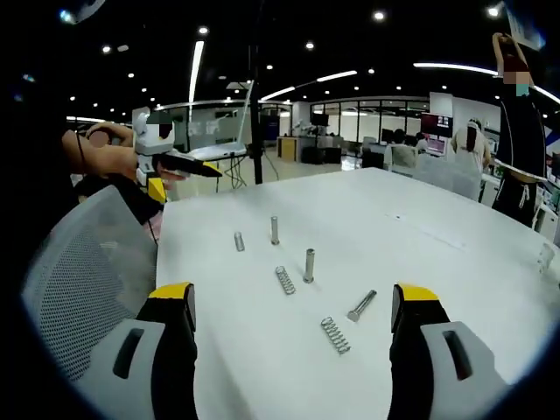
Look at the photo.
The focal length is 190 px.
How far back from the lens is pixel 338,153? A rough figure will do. 502 cm or so.
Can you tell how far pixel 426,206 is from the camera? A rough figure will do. Approximately 54 cm.
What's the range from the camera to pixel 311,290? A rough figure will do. 25 cm, roughly.
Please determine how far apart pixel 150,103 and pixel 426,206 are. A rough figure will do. Close to 661 cm.
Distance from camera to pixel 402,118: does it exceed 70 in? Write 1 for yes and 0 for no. 1
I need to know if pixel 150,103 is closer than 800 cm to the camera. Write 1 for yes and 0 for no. 1
